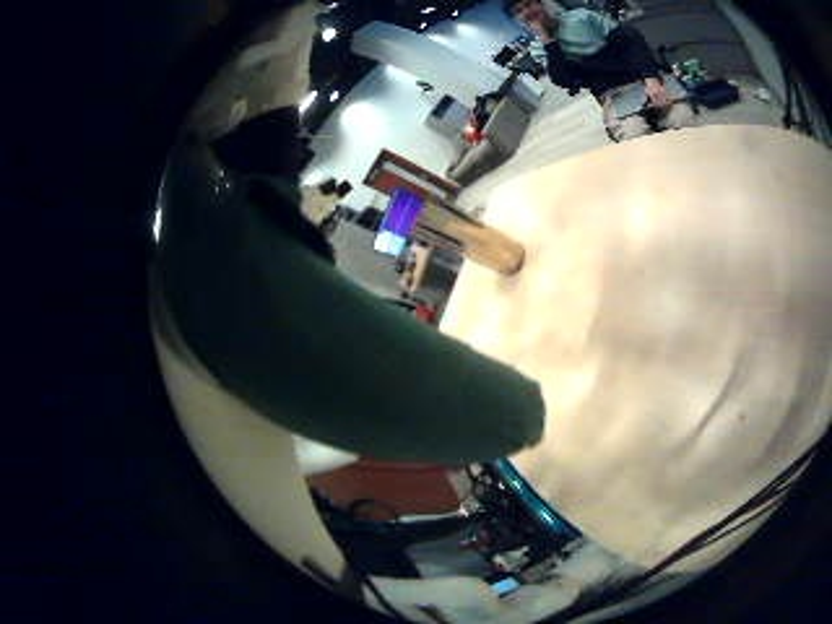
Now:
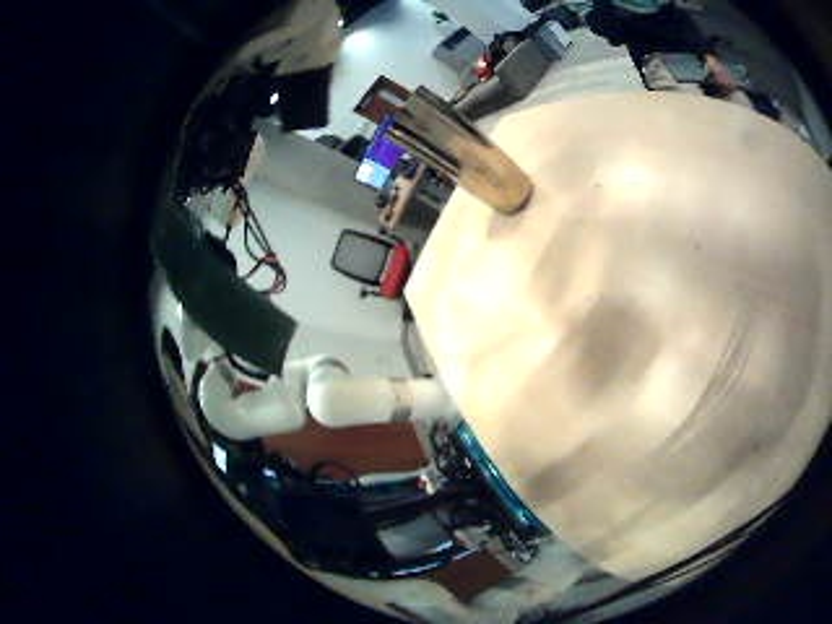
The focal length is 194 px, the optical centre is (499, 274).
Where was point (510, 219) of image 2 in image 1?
[512, 278]
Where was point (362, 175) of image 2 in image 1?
[380, 245]
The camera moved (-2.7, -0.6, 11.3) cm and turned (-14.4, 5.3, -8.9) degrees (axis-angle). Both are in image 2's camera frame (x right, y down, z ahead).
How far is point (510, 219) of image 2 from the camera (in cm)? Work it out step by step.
Match in image 1: (512, 278)
Lens distortion: small
Without the rotation = (512, 278) rotated by (14.4, -5.3, 8.9) degrees = (497, 229)
Parallax in x = 497 − 510 = -13 px
Pixels from centre = 497 − 499 = -2 px
Depth = (focal length × move right − pixels from centre × move ahead) / parallax = (194 × (-2.7) − (-2) × 11.3) / (-13) = (-523.8 − (-22.6)) / (-13) = -501.2 / (-13) = 38.6 cm
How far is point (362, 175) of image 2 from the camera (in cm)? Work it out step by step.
Match in image 1: (380, 245)
Lens distortion: too large to triangulate
Depth by eye ≈ 159.0 cm
